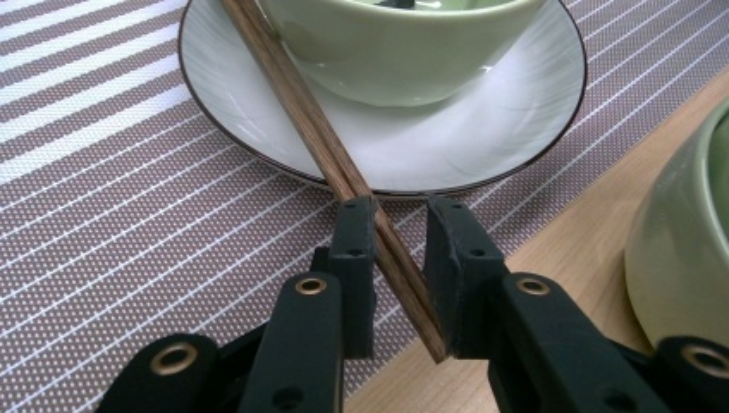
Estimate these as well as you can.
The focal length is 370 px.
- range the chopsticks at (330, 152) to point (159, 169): 8.8 centimetres
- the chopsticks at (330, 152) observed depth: 12.2 centimetres
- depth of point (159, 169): 16.2 centimetres
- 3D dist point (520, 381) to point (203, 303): 11.2 centimetres
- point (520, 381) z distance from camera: 6.5 centimetres
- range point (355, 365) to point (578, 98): 13.6 centimetres
